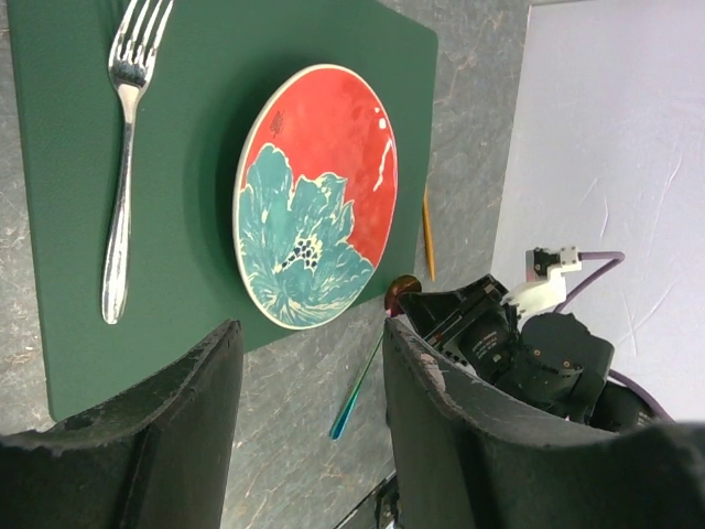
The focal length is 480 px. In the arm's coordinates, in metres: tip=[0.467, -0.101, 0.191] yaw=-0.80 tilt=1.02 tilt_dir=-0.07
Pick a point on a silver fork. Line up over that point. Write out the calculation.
Silver fork: at (132, 55)
Going straight down, the gripper lands at: (59, 245)
Error right in the image ≈ 0.052 m
Error up in the image ≈ 0.100 m
Image right, in the arm's axes = (cos(yaw), sin(yaw)) = (cos(-0.80), sin(-0.80)) = (0.697, -0.717)
Image up, in the arm's axes = (-sin(yaw), cos(yaw)) = (0.717, 0.697)
Move = error right × image right + error up × image up = 0.052 × (0.697, -0.717) + 0.100 × (0.717, 0.697) = (0.108, 0.032) m
New position = tip + move = (0.467, -0.101) + (0.108, 0.032) = (0.575, -0.069) m
Length of the move = √(0.108² + 0.032²) = 0.113 m
Lined up already (within 0.02 m)? 0.113 ≥ 0.02, so no
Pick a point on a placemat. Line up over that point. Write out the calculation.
Placemat: at (236, 46)
Going straight down, the gripper lands at: (59, 245)
Error right in the image ≈ 0.132 m
Error up in the image ≈ 0.114 m
Image right, in the arm's axes = (cos(yaw), sin(yaw)) = (cos(-0.80), sin(-0.80)) = (0.697, -0.717)
Image up, in the arm's axes = (-sin(yaw), cos(yaw)) = (0.717, 0.697)
Move = error right × image right + error up × image up = 0.132 × (0.697, -0.717) + 0.114 × (0.717, 0.697) = (0.174, -0.015) m
New position = tip + move = (0.467, -0.101) + (0.174, -0.015) = (0.641, -0.116) m
Length of the move = √(0.174² + (-0.015)²) = 0.175 m
Lined up already (within 0.02 m)? 0.175 ≥ 0.02, so no
